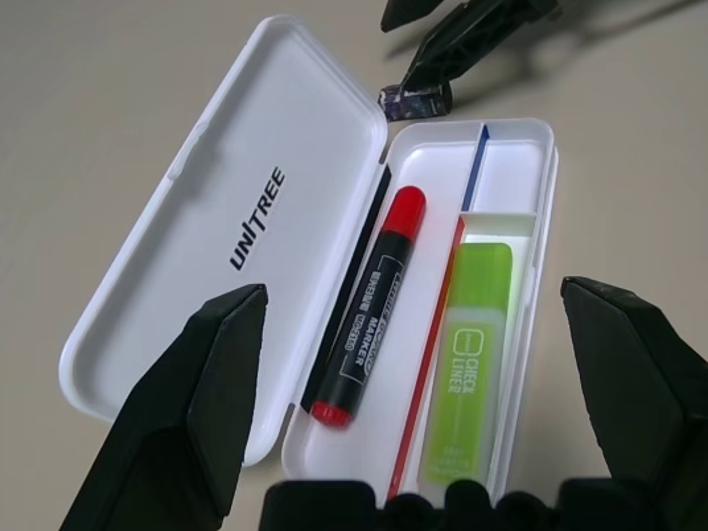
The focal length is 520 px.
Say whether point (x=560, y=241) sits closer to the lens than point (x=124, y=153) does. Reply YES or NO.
YES
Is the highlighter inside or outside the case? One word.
Inside
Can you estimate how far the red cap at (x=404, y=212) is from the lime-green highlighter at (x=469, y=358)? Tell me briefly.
Close to 8.6 cm.
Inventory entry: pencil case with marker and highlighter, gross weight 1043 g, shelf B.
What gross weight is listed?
The listed gross weight is 1043 g.
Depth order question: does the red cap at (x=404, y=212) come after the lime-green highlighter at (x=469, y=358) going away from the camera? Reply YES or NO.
YES
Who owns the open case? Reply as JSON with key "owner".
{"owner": "can't tell from the photo"}
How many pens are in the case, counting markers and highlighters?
Two pens
